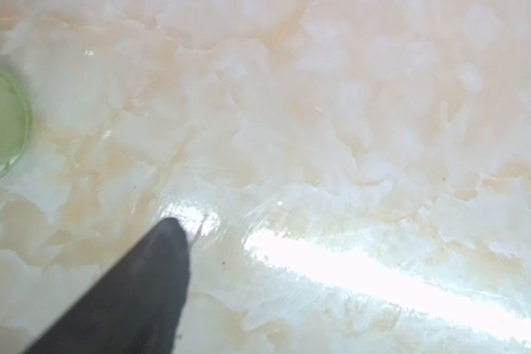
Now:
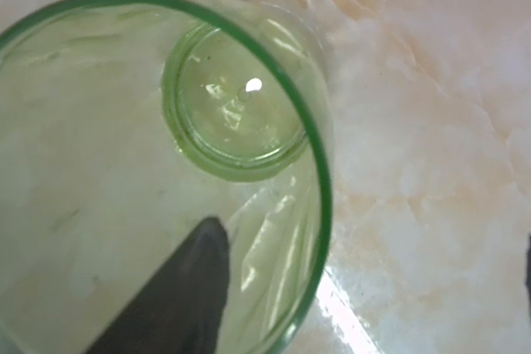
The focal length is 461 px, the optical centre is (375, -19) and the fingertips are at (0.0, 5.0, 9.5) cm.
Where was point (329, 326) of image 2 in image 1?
[128, 223]
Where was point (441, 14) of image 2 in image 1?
out of view
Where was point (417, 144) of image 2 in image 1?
[105, 70]
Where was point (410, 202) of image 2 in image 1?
[125, 108]
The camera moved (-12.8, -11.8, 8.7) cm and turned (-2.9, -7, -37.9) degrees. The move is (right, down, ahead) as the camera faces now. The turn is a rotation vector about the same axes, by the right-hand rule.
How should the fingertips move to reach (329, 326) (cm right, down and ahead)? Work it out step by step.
Same point in image 1: (128, 223)
Lens distortion: small
Corrected for the turn = (128, 223) rotated by (2.9, 7, 37.9) degrees = (117, 13)
Disparity in y = 13 - 326 = -313 px
Pixels from centre = 13 - (-19) = 32 px
Depth = (focal length · move down - pixels from centre · move ahead) / disparity = (461 · (-11.8) - 32 · 8.7) / (-313) = (-5439.8 - 278.4) / (-313) = -5718.2 / (-313) = 18.3 cm
Right of the camera ≈ -1.8 cm
Down from the camera ≈ 12.8 cm
From the fingertips = (right, down, depth) - fingertips = (-1.8, 12.8, 18.3) - (0.0, 5.0, 9.5) = (-1.8, 7.8, 8.8) cm
If I closed now, would that point be between the fingertips? no
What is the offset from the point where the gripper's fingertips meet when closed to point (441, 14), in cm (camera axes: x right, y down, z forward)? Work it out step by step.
Same point in image 1: out of view, so can't triangulate
Depth by eye ≈ 18.2 cm
Right of the camera = (x - centre x) · depth / focal length = (441 - 375) · 18.2 / 461 = 2.6 cm
Down from the camera = (y - centre y) · depth / focal length = (14 - (-19)) · 18.2 / 461 = 1.3 cm
From the fingertips = (right, down, depth) - fingertips = (2.6, 1.3, 18.2) - (0.0, 5.0, 9.5) = (2.6, -3.7, 8.7) cm
If I closed now, would that point be between the fingertips? no
